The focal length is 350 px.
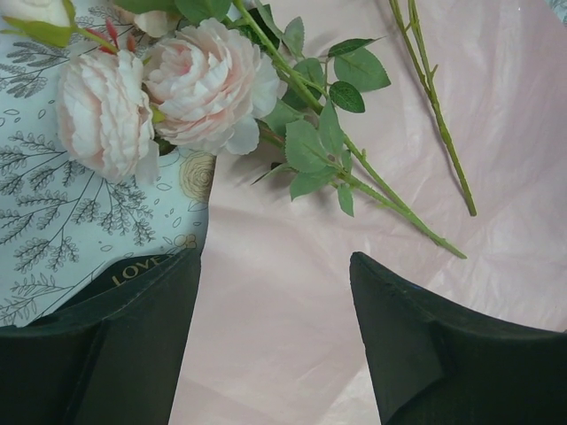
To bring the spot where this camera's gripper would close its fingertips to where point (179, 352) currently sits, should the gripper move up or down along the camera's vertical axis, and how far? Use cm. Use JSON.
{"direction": "down", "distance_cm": 3.1}

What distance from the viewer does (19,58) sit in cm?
19.0

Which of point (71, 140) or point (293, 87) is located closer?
point (71, 140)

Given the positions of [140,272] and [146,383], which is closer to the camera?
[146,383]

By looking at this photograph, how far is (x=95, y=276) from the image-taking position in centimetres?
23.5

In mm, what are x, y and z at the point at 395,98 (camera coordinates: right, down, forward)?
(111, -109, 321)

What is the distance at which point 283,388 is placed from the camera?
337 mm

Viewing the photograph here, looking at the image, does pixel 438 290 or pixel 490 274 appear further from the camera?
pixel 490 274

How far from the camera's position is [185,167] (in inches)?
9.75

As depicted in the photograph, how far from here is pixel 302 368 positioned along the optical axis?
0.343 metres

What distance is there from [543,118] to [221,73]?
45.9 cm

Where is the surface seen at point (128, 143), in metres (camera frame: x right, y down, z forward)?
(-0.075, -0.037, 0.177)

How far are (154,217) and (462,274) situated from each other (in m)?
0.380

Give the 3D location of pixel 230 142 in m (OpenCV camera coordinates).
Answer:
(-0.027, -0.044, 0.206)

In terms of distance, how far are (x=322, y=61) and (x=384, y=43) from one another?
0.069 m

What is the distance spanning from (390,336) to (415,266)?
12.67 inches

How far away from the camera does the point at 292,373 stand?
338 mm

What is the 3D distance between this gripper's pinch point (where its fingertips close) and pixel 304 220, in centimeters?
15.6

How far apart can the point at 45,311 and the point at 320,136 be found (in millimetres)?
221

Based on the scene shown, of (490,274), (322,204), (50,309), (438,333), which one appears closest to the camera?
(438,333)

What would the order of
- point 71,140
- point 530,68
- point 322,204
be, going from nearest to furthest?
point 71,140, point 322,204, point 530,68

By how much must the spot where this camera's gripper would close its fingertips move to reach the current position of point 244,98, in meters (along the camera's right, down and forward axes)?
(-0.015, -0.079, 0.031)

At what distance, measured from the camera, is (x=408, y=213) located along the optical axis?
35.2 cm

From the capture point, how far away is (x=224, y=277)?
278 millimetres

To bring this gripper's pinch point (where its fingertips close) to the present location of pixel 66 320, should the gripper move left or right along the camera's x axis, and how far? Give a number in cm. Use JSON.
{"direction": "left", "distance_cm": 4.3}

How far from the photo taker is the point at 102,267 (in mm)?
236

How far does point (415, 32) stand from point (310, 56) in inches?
3.85
